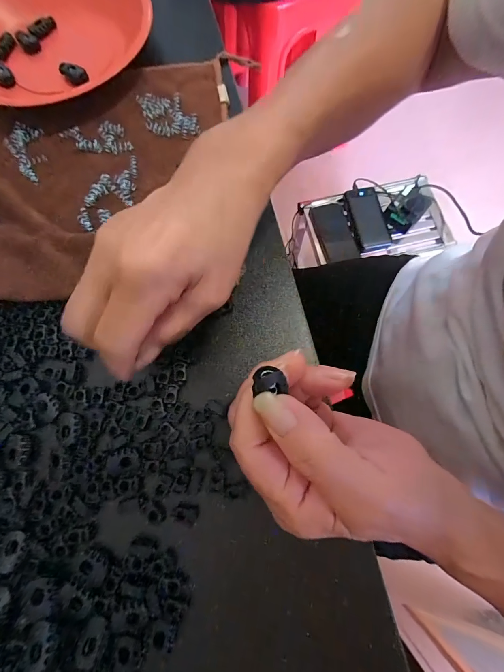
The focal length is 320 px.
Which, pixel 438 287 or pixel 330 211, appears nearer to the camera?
pixel 438 287

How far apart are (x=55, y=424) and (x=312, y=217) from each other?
0.69 metres

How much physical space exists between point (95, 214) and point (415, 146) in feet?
3.62

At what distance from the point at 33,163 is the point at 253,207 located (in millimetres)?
233

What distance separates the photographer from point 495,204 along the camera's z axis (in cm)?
111.4

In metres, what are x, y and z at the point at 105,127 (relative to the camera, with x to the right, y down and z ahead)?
(-0.132, -0.186, 0.277)

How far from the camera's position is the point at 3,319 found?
0.761 feet

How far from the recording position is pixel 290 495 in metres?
0.14

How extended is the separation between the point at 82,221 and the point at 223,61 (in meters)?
0.21

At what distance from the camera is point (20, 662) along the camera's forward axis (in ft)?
0.55

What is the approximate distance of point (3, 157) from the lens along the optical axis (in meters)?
0.28

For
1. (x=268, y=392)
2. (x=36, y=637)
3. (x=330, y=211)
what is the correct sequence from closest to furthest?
(x=268, y=392)
(x=36, y=637)
(x=330, y=211)

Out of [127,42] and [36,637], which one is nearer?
[36,637]

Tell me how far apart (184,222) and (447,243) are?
775 mm

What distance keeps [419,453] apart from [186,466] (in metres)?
0.14

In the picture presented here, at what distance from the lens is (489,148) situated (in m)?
0.99

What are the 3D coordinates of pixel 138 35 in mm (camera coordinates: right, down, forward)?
(-109, -288, 295)

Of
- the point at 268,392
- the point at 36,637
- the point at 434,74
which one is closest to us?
the point at 268,392

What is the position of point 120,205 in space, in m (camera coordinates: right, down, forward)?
(-0.110, -0.109, 0.260)

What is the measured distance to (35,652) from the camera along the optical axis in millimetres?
171

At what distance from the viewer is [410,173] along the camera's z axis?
1091 mm

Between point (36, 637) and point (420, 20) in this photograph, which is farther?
point (420, 20)

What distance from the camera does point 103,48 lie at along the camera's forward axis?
319 mm
